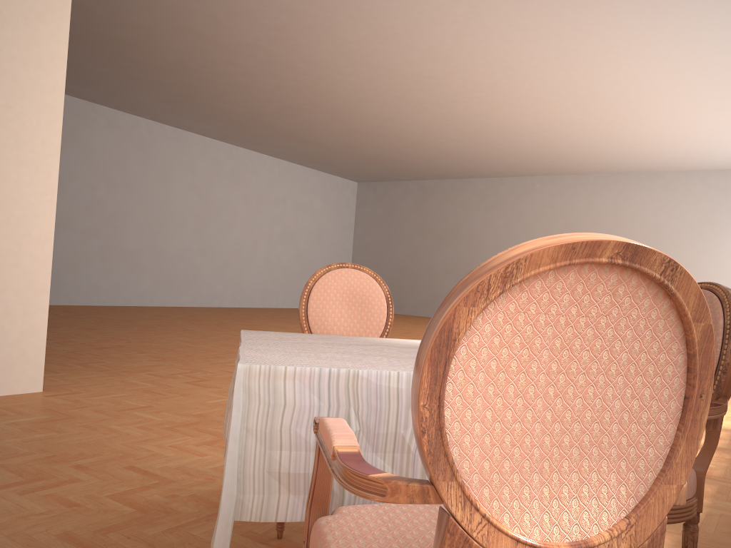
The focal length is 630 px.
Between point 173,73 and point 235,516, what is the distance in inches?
399

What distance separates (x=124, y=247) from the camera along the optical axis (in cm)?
1323

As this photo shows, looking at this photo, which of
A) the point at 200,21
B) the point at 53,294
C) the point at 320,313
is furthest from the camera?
the point at 53,294

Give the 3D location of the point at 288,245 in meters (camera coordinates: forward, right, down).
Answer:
(17.45, -2.14, -0.99)

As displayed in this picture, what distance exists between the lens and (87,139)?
12.4 metres

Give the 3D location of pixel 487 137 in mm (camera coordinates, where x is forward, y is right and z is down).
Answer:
(12904, 2496, -2944)

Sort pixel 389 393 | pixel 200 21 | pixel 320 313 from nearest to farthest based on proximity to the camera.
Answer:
pixel 389 393 → pixel 320 313 → pixel 200 21

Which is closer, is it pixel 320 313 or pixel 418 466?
pixel 418 466

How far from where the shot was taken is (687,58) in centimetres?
806

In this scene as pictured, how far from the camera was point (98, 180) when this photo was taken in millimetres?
12644

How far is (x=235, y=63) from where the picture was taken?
9.49 metres

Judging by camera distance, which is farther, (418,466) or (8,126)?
(8,126)

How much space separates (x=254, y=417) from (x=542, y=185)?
16356 millimetres

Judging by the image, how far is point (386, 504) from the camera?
1221 mm

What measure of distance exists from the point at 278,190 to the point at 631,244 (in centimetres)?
1666

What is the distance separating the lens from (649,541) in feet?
2.59

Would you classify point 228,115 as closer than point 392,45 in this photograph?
No

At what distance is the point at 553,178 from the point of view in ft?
54.0

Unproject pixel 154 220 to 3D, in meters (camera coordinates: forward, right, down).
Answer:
(13.80, -4.60, -1.34)

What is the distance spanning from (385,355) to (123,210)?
12.8m

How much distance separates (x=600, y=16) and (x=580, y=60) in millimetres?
1347

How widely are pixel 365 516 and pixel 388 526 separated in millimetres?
55

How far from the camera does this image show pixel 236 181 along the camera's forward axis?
15720 millimetres
